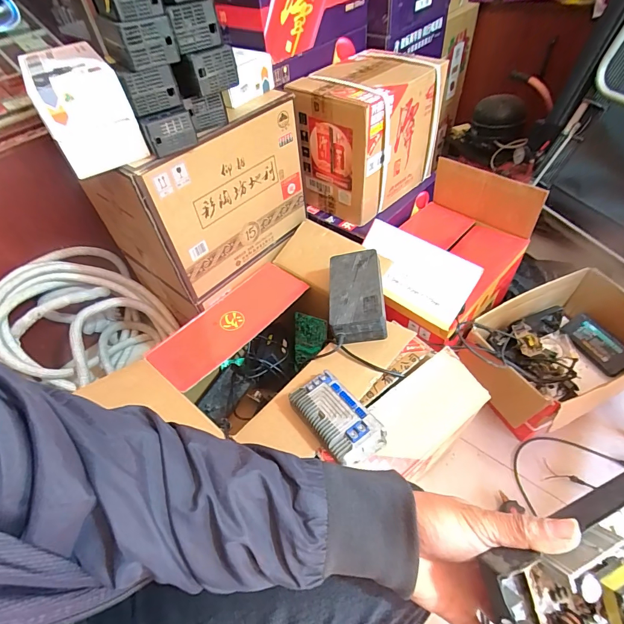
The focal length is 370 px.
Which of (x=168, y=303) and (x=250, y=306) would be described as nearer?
(x=250, y=306)

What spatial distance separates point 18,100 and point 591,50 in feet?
4.296

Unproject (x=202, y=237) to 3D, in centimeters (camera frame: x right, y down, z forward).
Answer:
(-22.4, -15.2, 74.9)

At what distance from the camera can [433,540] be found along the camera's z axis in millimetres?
272

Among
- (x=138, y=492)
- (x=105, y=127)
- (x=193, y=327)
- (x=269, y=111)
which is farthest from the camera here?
(x=193, y=327)

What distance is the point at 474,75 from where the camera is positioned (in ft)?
4.549

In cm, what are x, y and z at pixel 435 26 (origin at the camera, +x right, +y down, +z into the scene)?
(34.4, -79.7, 102.5)

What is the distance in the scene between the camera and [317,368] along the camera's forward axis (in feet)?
2.325

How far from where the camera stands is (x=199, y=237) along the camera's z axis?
0.743 m

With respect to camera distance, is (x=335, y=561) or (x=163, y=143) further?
(x=163, y=143)

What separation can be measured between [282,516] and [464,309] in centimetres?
62.6

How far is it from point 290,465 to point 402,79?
810 millimetres

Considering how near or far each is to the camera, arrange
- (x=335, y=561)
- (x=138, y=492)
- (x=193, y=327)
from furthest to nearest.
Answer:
(x=193, y=327) > (x=335, y=561) > (x=138, y=492)

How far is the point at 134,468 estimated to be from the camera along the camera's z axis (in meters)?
0.247

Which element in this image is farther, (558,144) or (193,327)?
(558,144)

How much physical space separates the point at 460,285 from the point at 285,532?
0.618m

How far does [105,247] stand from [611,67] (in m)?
1.339

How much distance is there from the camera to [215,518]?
254 mm

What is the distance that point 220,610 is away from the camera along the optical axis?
324mm

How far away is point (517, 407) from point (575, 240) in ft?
2.606

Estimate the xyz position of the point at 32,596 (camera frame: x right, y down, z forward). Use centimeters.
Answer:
(-15.5, 15.8, 20.5)

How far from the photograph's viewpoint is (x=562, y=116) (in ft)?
3.208

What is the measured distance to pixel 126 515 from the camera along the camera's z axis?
0.232 metres
